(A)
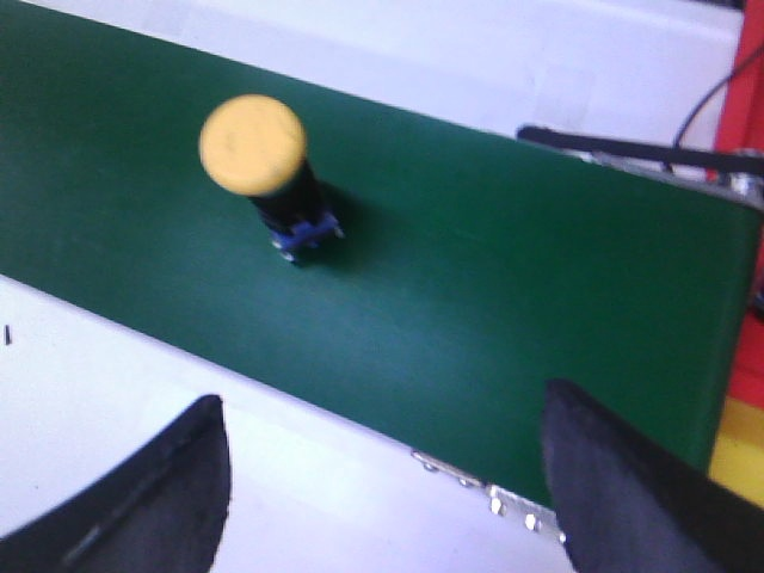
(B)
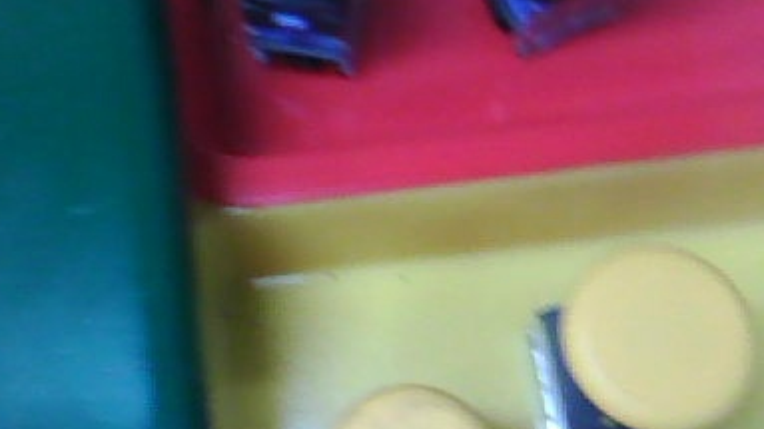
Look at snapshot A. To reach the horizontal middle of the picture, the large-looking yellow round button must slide right.
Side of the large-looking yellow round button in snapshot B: right.
